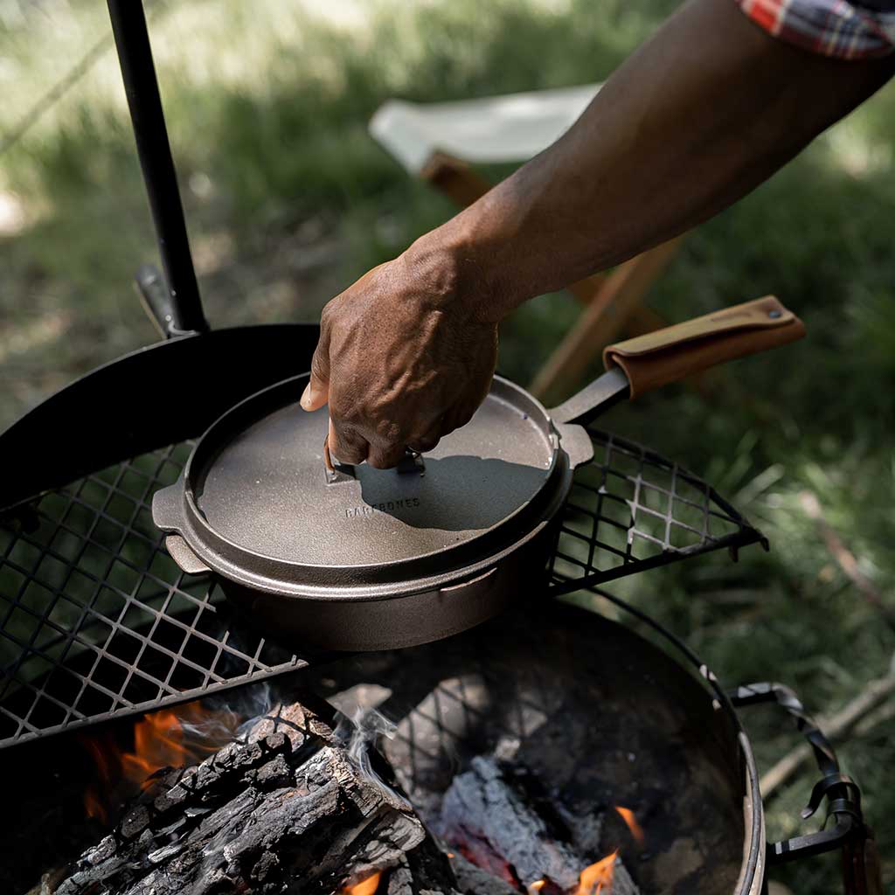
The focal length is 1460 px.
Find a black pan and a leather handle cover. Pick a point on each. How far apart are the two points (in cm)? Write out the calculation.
Black pan: at (417, 507), depth ≈ 89.7 cm
Leather handle cover: at (704, 343), depth ≈ 95.2 cm
Difference across the image ≈ 21.3 cm
Depth difference = 95.2 - 89.7 = 5.5 cm
Total distance = sqrt(difference across the image^2 + depth difference^2) = sqrt(21.3^2 + 5.5^2) = 22.0 cm
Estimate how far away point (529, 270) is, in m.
0.80
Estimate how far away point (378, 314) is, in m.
0.82
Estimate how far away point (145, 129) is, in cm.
95.4
